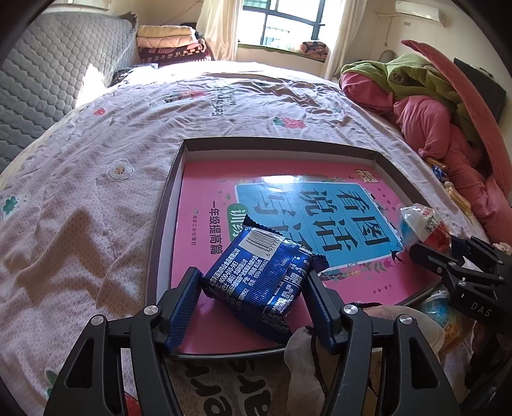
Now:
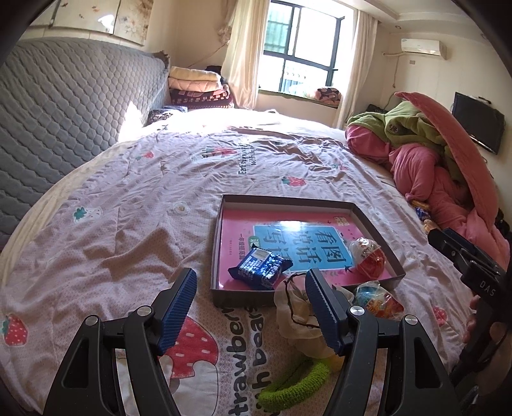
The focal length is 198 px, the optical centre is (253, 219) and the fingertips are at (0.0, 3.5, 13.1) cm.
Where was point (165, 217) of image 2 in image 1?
[92, 188]
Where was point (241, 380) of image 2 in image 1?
out of view
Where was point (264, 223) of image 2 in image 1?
[254, 179]
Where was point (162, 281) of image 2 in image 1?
[86, 305]
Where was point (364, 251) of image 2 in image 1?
[429, 220]
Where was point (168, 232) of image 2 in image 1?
[91, 215]
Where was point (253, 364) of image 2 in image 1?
out of view
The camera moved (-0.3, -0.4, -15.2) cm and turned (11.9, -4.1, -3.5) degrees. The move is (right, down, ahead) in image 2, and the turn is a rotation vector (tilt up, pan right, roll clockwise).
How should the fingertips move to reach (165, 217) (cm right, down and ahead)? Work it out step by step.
In image 1: (92, 188)
Lens distortion: too large to triangulate
Estimated depth ≈ 32.8 cm
Right of the camera ≈ -15.5 cm
Down from the camera ≈ -0.5 cm
Offset = (right, down, depth) − fingertips = (-15.5, -0.5, 32.8) − (0.0, 3.5, 13.1) = (-15.5, -4.0, 19.7) cm
Between the fingers? no
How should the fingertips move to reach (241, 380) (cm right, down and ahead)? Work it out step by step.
In image 1: out of view, so can't triangulate
Estimated depth ≈ 15.2 cm
Right of the camera ≈ -1.2 cm
Down from the camera ≈ 16.4 cm
Offset = (right, down, depth) − fingertips = (-1.2, 16.4, 15.2) − (0.0, 3.5, 13.1) = (-1.2, 12.9, 2.1) cm
Between the fingers? no
